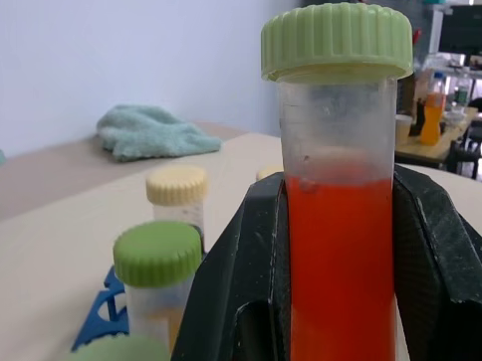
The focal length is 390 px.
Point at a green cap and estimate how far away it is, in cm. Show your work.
Pixel: (157, 253)
Edge pixels: (113, 257), (201, 251)
Apparent size = sqrt((201 - 113)^2 + (257 - 251)^2) = 88 px
Real size: about 3.4 cm
Depth = focal length * real size / apparent size = 390 * 3.4 / 88 = 15.1 cm
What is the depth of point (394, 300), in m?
0.086
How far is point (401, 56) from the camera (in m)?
0.079
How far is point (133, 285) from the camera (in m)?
0.155
